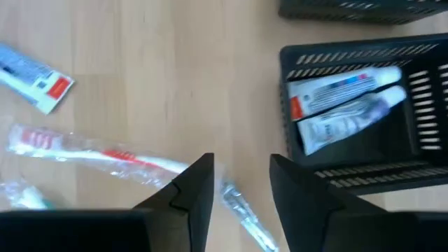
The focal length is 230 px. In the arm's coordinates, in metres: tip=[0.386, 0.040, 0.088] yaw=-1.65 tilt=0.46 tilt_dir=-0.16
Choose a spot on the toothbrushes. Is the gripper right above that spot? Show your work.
Toothbrushes: at (105, 157)
Where the gripper would land: (230, 156)
Gap right in the picture ≈ -0.108 m
Gap up in the picture ≈ -0.002 m
Picture right, in the arm's axes = (cos(yaw), sin(yaw)) = (cos(-1.65), sin(-1.65)) = (-0.079, -0.997)
Picture up, in the arm's axes = (-sin(yaw), cos(yaw)) = (0.997, -0.079)
Move = gap right · picture right + gap up · picture up = -0.108 · (-0.079, -0.997) + (-0.002) · (0.997, -0.079) = (0.007, 0.108) m
Target = tip + move = (0.386, 0.040) + (0.007, 0.108) = (0.393, 0.148) m
Length of the move = √(0.007² + 0.108²) = 0.108 m
Lined up (within 0.02 m)? 0.108 ≥ 0.02, so no
